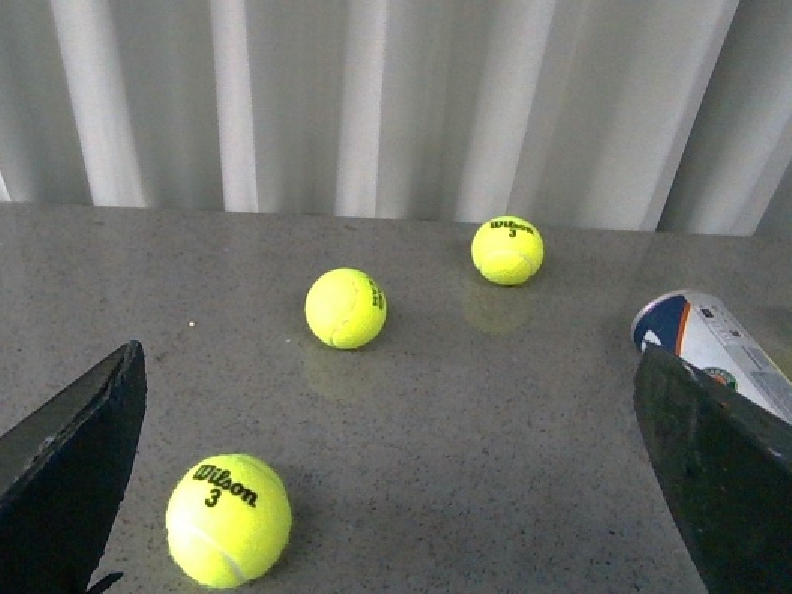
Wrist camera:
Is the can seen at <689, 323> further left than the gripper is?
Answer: No
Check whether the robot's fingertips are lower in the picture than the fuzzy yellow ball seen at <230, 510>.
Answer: No
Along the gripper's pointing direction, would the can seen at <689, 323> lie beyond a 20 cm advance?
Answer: Yes
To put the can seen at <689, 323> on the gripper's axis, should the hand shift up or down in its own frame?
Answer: Down
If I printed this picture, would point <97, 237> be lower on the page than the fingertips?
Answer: No
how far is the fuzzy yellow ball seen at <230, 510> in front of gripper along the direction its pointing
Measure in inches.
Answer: 4.6 in
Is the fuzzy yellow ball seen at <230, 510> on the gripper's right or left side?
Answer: Left
